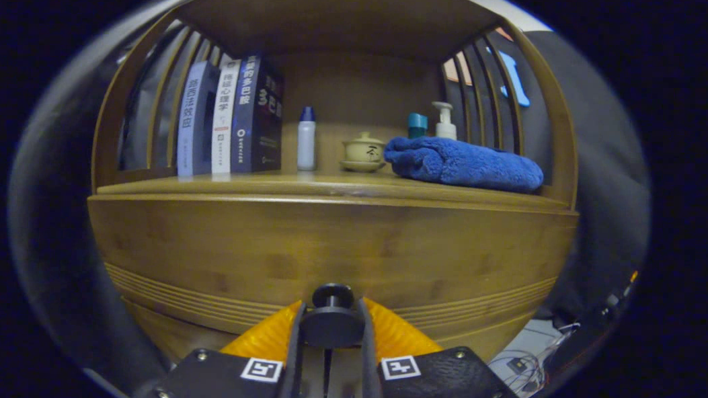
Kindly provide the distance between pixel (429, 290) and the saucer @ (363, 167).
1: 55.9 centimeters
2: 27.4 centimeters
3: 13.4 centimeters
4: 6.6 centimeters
2
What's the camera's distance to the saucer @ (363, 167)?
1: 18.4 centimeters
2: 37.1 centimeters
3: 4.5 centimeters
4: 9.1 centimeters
2
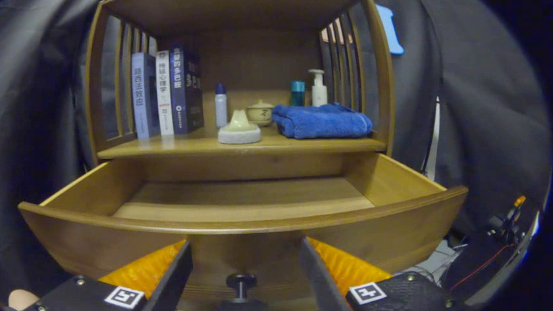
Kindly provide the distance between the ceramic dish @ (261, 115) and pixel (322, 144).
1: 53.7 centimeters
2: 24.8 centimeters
2
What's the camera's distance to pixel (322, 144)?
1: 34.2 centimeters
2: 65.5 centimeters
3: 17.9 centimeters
1
